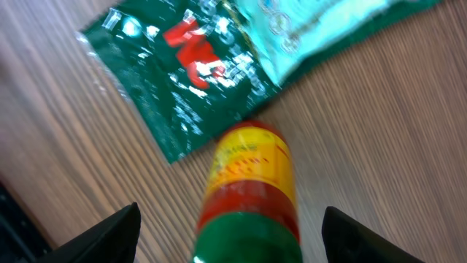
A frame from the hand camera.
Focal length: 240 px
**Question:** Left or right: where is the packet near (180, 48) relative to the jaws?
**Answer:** left

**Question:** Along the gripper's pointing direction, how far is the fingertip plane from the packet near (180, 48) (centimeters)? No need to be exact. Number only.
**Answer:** 13

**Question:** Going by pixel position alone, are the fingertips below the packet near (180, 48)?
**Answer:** yes

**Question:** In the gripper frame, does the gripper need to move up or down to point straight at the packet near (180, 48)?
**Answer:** up

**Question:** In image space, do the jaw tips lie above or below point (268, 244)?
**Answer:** above

